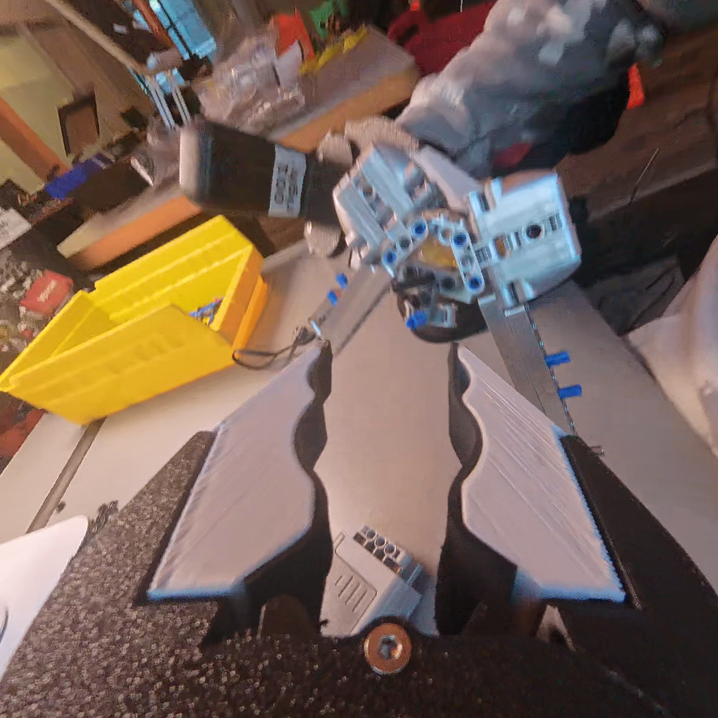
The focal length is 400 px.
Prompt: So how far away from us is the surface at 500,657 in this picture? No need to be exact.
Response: 5cm

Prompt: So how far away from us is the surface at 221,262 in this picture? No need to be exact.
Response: 63cm

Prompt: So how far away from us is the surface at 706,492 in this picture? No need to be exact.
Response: 18cm

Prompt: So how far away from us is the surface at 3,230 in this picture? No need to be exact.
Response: 63cm

